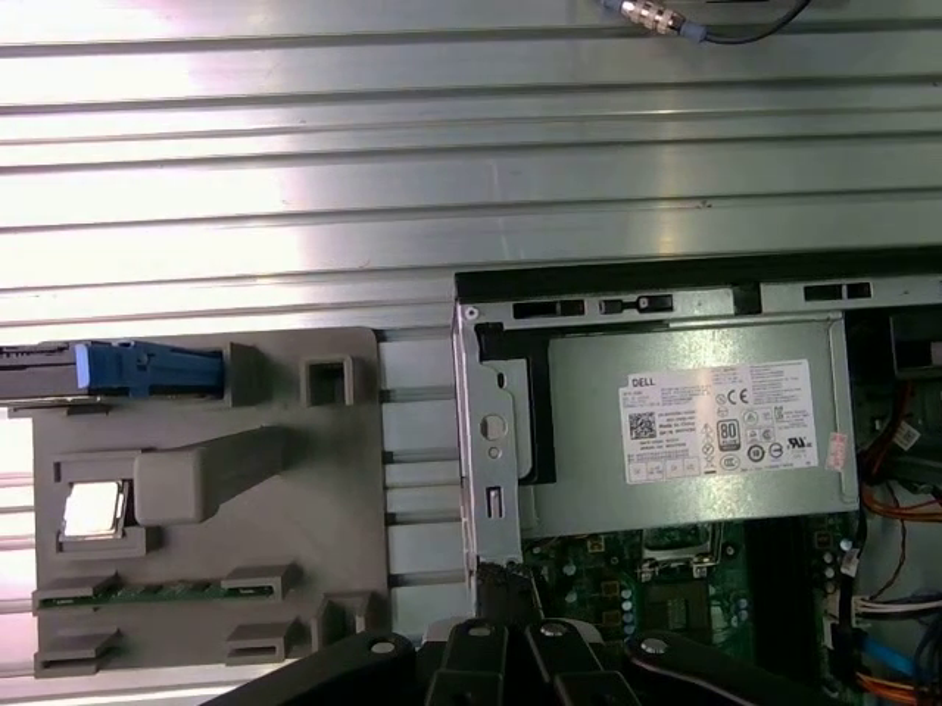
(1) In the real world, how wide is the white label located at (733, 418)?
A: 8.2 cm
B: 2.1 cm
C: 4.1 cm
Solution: C
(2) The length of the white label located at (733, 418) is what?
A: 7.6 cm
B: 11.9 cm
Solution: A
